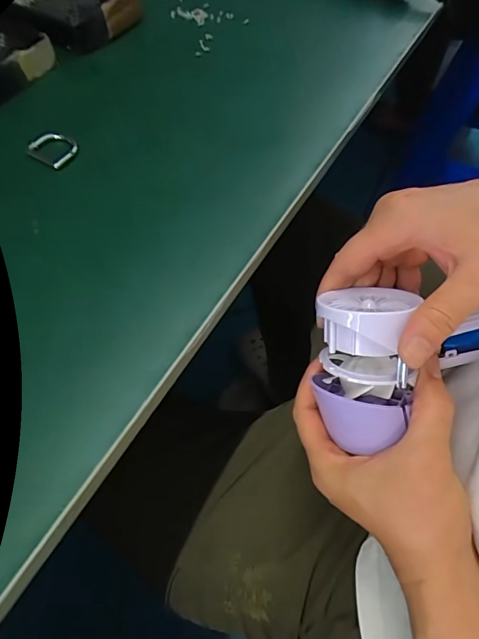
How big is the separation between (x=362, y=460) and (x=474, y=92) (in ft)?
3.971

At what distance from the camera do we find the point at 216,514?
34.6cm

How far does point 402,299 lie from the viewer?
0.249 m

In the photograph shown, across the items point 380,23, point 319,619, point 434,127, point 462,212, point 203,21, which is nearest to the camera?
point 462,212

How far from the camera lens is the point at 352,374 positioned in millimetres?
239

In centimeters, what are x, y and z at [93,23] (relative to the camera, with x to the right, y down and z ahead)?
(-13.2, -26.6, 35.6)

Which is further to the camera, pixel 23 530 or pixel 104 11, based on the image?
pixel 23 530

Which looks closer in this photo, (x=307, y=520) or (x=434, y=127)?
(x=307, y=520)

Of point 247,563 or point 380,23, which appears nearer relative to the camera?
point 247,563

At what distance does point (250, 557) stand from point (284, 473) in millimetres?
71

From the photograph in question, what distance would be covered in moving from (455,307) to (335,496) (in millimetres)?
135

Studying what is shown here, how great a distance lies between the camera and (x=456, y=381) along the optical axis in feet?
1.008

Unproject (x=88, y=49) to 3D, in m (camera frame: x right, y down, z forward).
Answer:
(-0.139, -0.249, 0.365)

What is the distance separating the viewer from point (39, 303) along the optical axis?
22.00 inches

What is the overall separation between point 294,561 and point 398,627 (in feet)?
0.263

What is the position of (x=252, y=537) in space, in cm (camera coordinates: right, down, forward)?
(1.1, 17.9, 32.6)

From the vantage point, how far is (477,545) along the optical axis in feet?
0.757

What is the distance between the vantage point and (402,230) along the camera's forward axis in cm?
22.6

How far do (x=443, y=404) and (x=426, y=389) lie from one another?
1.2 centimetres

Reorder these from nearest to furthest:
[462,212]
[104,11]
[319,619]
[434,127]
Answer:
[462,212] → [319,619] → [104,11] → [434,127]

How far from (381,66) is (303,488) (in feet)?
1.874

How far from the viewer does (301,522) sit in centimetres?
32.6

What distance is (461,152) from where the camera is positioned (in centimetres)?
156.3
